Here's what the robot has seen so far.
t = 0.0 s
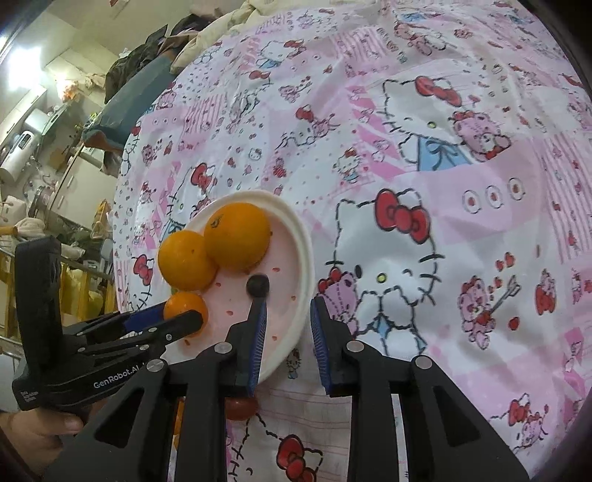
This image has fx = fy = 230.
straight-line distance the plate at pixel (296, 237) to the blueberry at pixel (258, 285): 5 centimeters
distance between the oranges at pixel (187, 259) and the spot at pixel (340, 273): 14 centimeters
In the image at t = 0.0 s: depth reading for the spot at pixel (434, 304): 12 centimeters
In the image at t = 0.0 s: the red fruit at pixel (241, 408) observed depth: 15 centimeters
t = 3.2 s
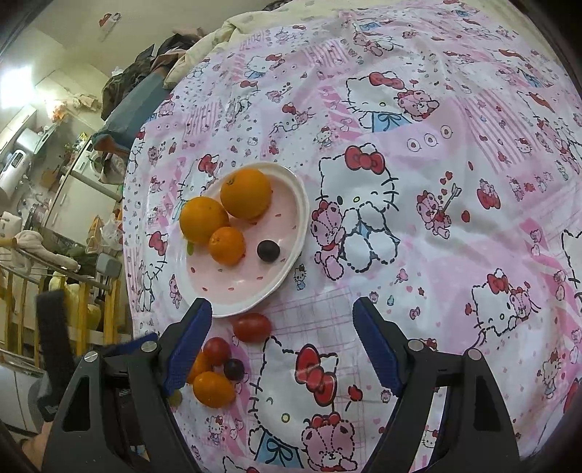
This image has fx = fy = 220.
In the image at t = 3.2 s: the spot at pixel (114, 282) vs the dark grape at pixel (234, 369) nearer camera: the dark grape at pixel (234, 369)
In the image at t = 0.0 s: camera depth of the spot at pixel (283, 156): 24 centimeters
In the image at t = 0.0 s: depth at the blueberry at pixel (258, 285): 20 centimeters
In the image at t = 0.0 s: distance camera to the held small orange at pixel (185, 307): 18 centimeters
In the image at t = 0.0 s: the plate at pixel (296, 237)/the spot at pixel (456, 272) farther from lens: the plate at pixel (296, 237)
